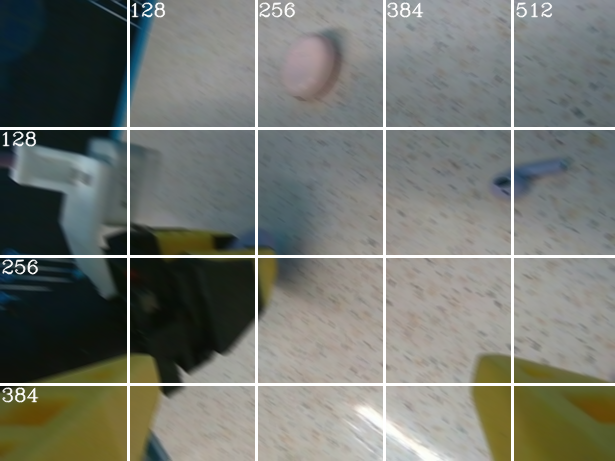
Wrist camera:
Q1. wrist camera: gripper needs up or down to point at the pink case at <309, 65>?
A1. up

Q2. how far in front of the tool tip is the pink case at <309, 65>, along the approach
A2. 9.3 inches

